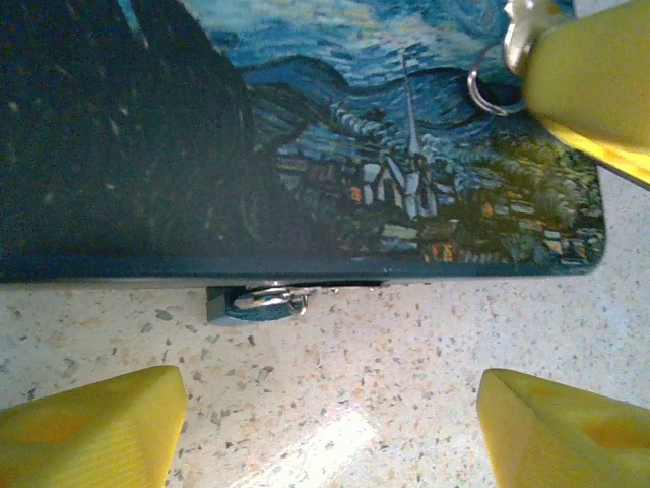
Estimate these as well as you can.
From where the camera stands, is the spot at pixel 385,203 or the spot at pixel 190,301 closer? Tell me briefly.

Going with the spot at pixel 385,203.

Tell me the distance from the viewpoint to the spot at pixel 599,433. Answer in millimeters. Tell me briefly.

About 70mm.

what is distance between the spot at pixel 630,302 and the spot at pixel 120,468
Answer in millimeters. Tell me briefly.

Looks like 309mm.

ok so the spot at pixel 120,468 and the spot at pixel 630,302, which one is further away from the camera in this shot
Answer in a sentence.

The farther one is the spot at pixel 630,302.

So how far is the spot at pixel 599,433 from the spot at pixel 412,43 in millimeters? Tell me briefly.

Approximately 83mm.

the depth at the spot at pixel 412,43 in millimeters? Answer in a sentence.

The camera is 82mm from the spot at pixel 412,43.

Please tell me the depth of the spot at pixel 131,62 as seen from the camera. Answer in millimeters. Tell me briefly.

Close to 54mm.

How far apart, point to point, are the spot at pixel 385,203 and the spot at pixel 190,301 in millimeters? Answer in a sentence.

That's roughly 80mm.

